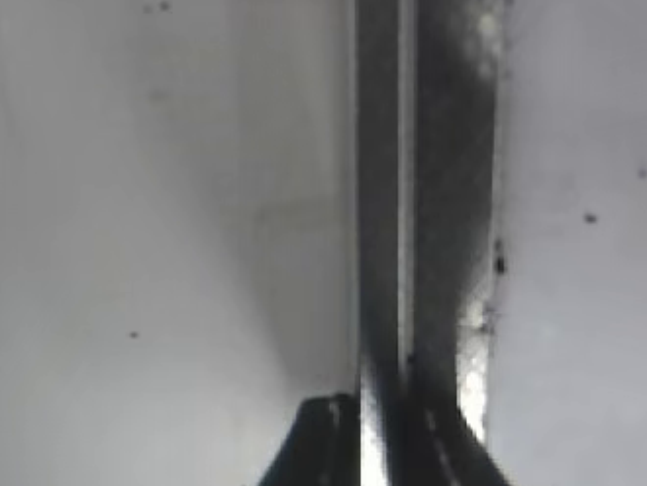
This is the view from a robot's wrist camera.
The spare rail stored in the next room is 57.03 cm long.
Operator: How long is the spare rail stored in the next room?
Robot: 57.03 cm
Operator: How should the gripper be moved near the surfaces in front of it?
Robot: Slowly, to avoid scraping them.
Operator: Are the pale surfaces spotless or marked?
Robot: They are marked with a few small dark specks.
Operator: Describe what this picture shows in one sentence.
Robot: A blurry close-up shows dark gripper tips at the bottom edge, in front of pale surfaces with small dark specks and a dark, shiny vertical band with light lines running along it.
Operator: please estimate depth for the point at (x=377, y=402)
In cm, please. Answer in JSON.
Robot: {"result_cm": 12.6}
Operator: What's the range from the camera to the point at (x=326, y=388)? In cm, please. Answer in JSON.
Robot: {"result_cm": 12.8}
